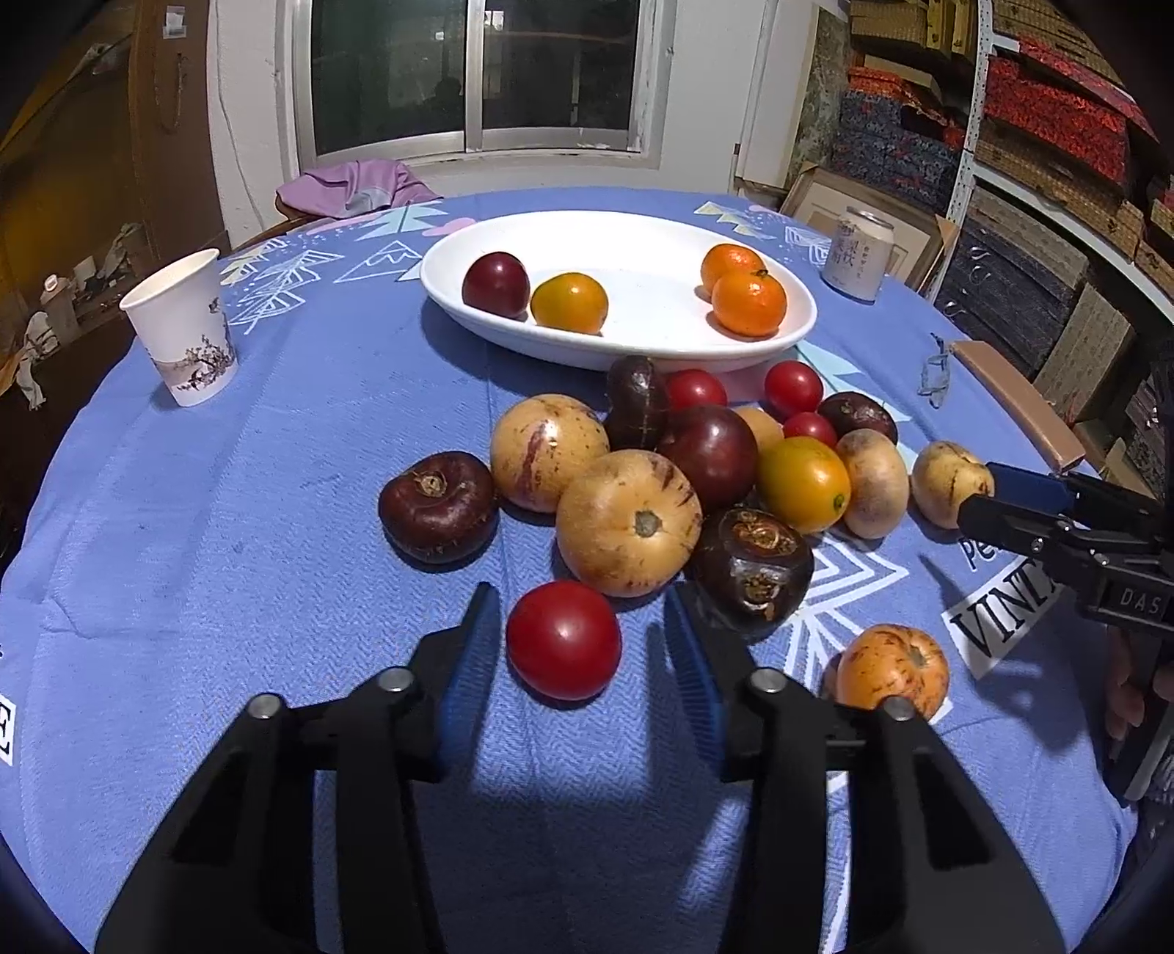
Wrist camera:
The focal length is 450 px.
To start with the leftmost of the two items in the image, which should the arm pick up, the striped orange fruit @ column 892, row 668 or the red tomato @ column 563, row 639? Return JSON. -> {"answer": "the red tomato"}
Putting the striped orange fruit @ column 892, row 668 and the red tomato @ column 563, row 639 in a lunchbox without changing their sideways order in the image, on which side does the red tomato @ column 563, row 639 end up: left or right? Return JSON. -> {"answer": "left"}
